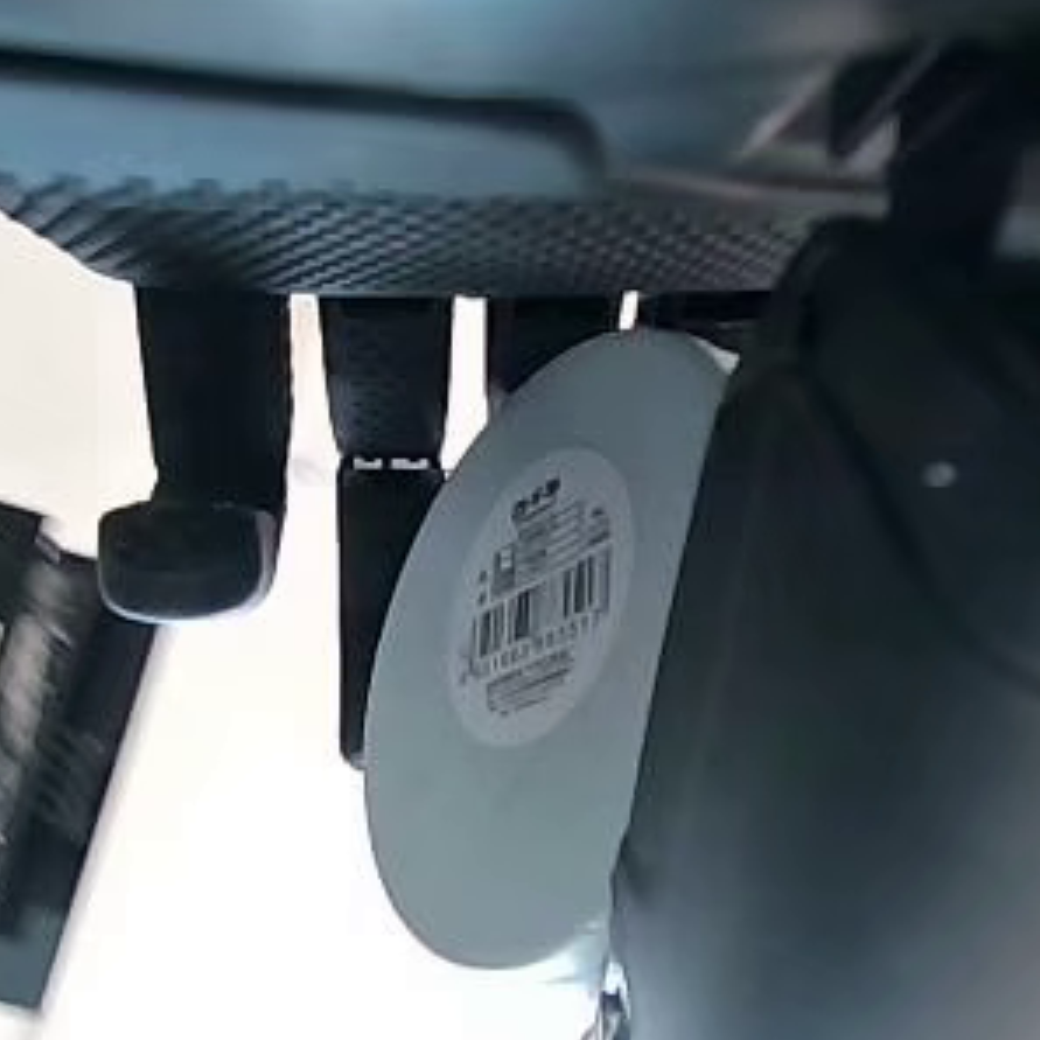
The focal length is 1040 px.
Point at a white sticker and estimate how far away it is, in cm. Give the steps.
Location: (551, 562)
Endpoints: (497, 743), (587, 452)
Size in pixels = sqrt((587 - 497)^2 + (743 - 452)^2) = 305 px
Physical size: about 2.9 cm
Distance = focal length * physical size / size in pixels = 1040 * 2.9 / 305 = 9.9 cm
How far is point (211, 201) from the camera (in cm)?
7.6
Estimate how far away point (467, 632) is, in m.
0.110
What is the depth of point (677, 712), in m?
0.064
